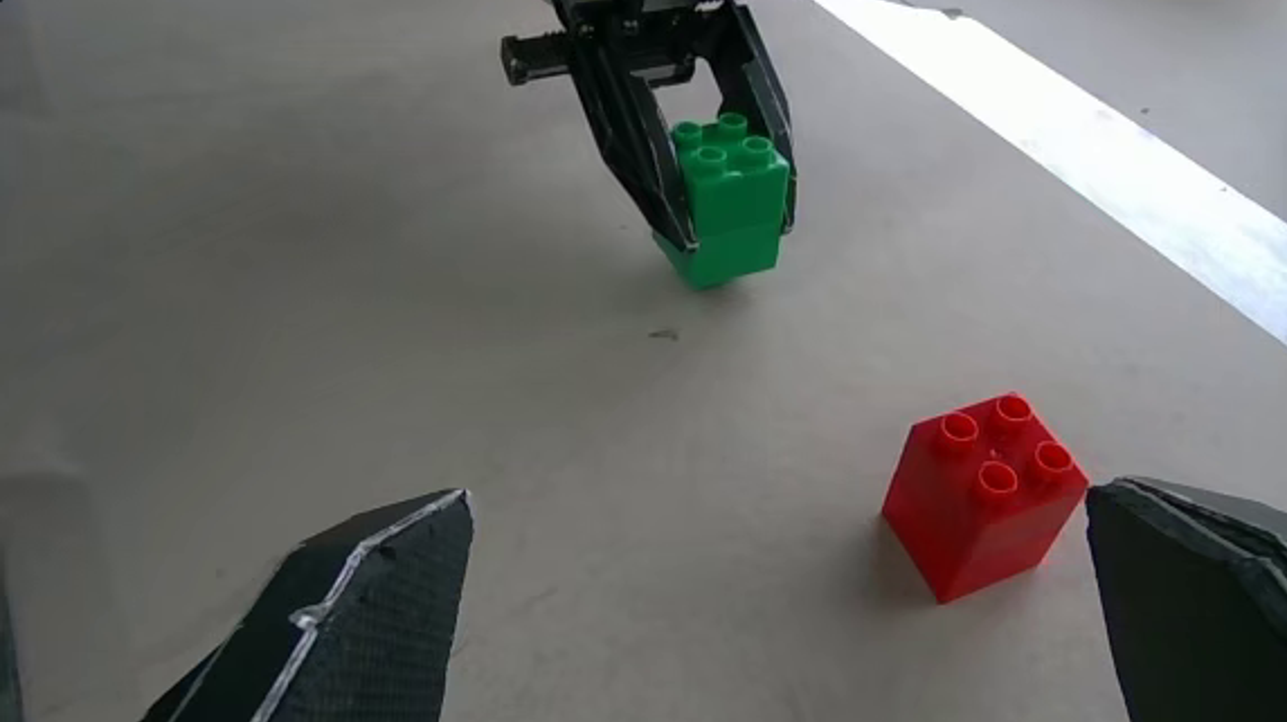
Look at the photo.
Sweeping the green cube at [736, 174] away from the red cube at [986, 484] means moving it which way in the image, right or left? left
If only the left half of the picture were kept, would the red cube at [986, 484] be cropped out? yes
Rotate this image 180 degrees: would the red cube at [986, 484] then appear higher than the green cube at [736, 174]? yes
